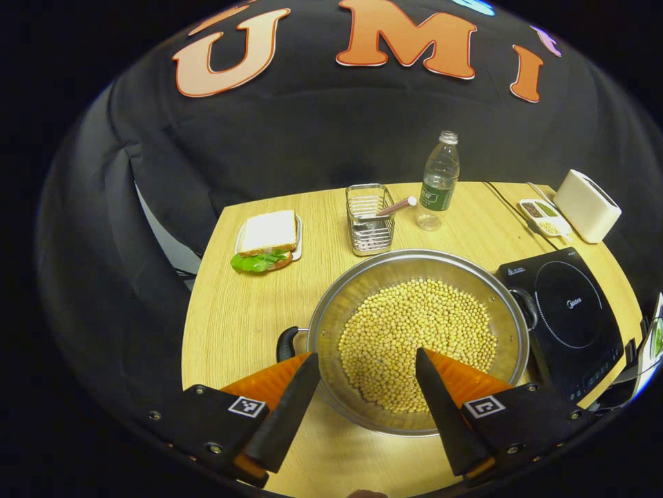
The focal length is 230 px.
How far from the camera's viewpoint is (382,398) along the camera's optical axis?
213mm

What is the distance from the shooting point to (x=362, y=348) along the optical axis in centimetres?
26.8

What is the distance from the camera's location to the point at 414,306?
29.2 centimetres

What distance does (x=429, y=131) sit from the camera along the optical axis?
1.548 feet

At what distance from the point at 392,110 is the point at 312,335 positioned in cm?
55.9

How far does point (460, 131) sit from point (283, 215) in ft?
1.787

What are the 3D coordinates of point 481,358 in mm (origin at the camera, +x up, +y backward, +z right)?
(-171, -214, 199)

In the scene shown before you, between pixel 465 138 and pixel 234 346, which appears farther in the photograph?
pixel 465 138

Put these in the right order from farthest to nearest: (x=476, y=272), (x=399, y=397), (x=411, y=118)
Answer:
(x=411, y=118) > (x=476, y=272) > (x=399, y=397)

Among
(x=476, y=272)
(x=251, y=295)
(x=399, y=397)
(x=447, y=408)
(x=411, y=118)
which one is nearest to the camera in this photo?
(x=447, y=408)

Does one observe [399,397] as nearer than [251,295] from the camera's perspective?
Yes

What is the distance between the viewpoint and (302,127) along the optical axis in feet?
1.554

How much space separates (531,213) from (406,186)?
36.8 cm

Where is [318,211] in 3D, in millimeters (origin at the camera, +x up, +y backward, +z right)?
(99, -505, -32)

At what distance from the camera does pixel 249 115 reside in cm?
42.3

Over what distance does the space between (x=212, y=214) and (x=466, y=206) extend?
2.625 ft

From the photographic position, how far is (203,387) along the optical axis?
7.5 cm

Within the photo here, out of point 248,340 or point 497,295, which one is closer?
point 497,295

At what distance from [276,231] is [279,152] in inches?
11.50

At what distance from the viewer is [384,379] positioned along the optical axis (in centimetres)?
23.3

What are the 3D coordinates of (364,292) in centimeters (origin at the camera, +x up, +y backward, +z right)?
(-7.1, -30.7, 4.6)

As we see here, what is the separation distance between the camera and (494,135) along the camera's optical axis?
0.450 meters

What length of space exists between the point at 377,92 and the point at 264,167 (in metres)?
0.375
